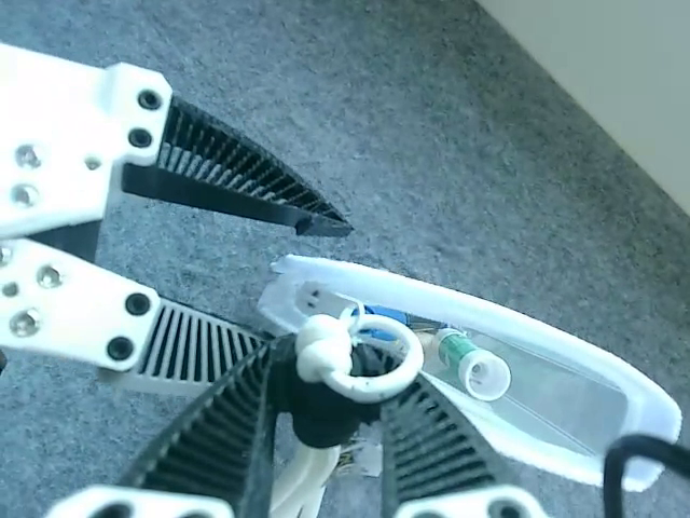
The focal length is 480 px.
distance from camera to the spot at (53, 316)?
around 99 mm
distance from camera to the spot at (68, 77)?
around 105 mm
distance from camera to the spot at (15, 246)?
around 96 mm
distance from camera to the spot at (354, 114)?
around 368 mm
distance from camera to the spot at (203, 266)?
around 304 mm
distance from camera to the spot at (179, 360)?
around 117 mm
